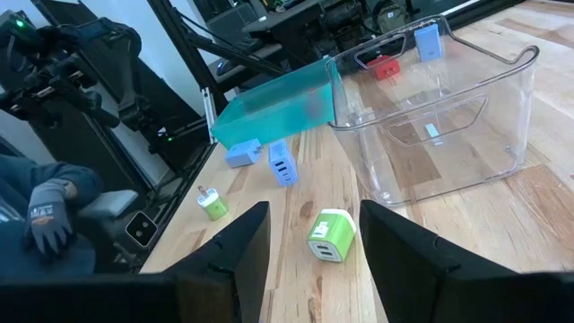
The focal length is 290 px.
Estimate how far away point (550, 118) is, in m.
0.299
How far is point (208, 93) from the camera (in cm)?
74.0
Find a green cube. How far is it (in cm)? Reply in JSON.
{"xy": [331, 235], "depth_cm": 26.1}
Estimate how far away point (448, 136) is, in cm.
24.2
